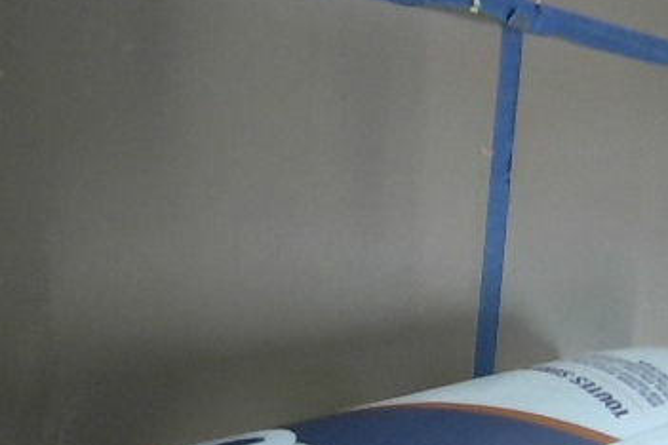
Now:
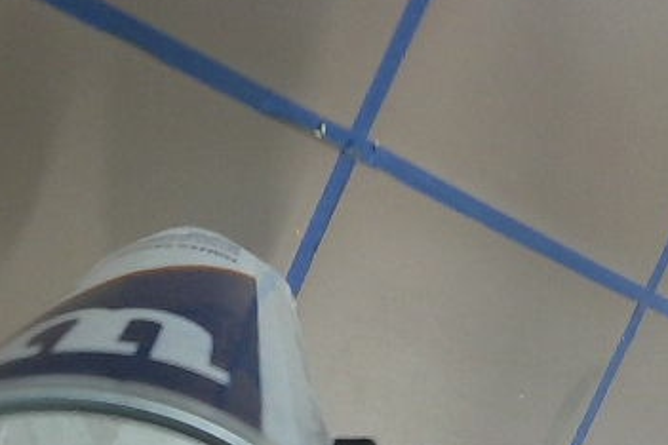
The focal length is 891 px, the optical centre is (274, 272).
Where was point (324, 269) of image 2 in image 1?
[524, 191]
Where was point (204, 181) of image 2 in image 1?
[359, 125]
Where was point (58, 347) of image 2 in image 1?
moved
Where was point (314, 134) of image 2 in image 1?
[468, 11]
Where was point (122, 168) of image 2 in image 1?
[255, 143]
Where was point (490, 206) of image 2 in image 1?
out of view
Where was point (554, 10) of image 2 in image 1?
out of view
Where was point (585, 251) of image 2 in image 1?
out of view
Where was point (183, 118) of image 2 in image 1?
[309, 45]
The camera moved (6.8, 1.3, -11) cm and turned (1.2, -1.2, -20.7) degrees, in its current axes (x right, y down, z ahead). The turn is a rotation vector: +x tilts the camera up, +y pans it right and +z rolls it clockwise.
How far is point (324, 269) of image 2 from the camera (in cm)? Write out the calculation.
Same point in image 1: (524, 191)
Lens distortion: small
Without the rotation = (524, 191) rotated by (-1.2, 1.2, 20.7) degrees = (553, 306)
Shift in x = 553 - 324 = 229 px
Pixels from centre = 553 - 274 = 279 px
Depth = (focal length × move right - pixels from centre × move ahead) / shift = (891 × 6.8 - 279 × (-11)) / 229 = (6058.8 - (-3069)) / 229 = 9127.8 / 229 = 39.9 cm
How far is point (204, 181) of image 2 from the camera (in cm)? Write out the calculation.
Same point in image 1: (359, 125)
Lens distortion: small
Without the rotation = (359, 125) rotated by (-1.2, 1.2, 20.7) degrees = (420, 186)
Shift in x = 420 - 204 = 216 px
Pixels from centre = 420 - 274 = 146 px
Depth = (focal length × move right - pixels from centre × move ahead) / shift = (891 × 6.8 - 146 × (-11)) / 216 = (6058.8 - (-1606)) / 216 = 7664.8 / 216 = 35.5 cm
